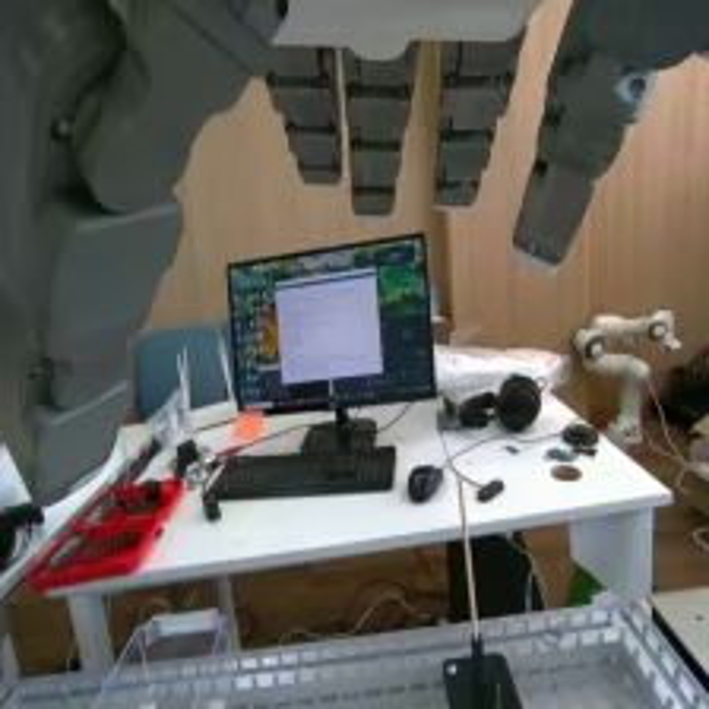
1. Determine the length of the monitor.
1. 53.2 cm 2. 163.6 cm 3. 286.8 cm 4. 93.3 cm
1
